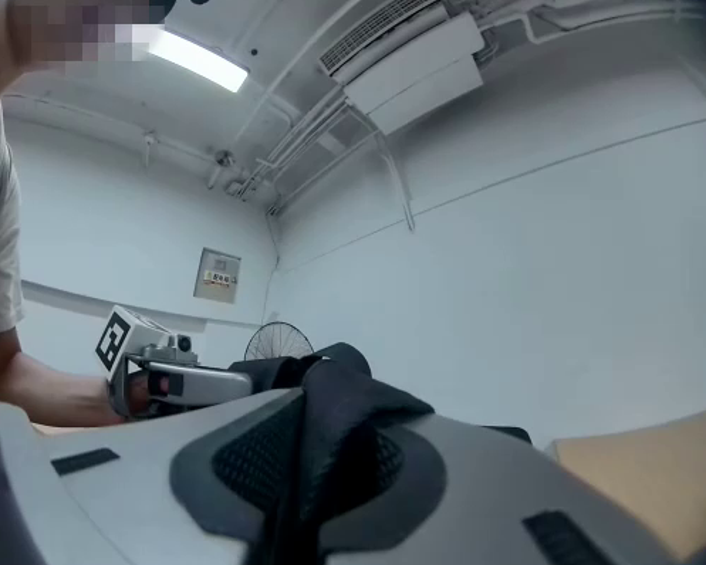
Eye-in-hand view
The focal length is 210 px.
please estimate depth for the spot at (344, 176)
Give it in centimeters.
210.9 cm

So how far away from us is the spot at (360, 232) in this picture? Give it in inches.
71.5 in

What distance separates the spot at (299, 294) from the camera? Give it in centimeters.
215.1 cm

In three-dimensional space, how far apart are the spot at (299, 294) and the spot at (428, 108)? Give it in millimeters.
1996 mm

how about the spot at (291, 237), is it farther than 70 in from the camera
yes

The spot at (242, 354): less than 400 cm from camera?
yes

